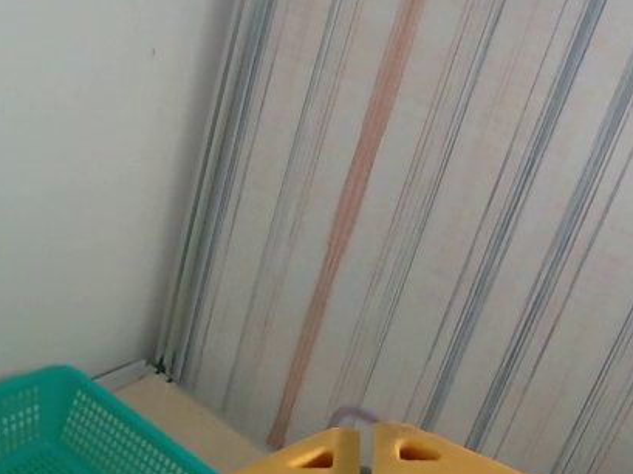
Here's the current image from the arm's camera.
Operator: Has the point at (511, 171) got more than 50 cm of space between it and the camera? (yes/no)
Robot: yes
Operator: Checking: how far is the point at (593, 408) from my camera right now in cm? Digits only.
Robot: 74.0
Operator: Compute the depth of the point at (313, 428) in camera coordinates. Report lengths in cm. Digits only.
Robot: 98.8
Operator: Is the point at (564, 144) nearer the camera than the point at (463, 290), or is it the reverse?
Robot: point at (564, 144)
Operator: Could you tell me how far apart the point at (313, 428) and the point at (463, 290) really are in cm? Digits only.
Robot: 36.0
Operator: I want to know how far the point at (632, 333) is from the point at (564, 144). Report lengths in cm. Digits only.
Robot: 24.2
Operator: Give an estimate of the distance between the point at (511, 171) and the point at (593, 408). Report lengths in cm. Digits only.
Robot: 31.7
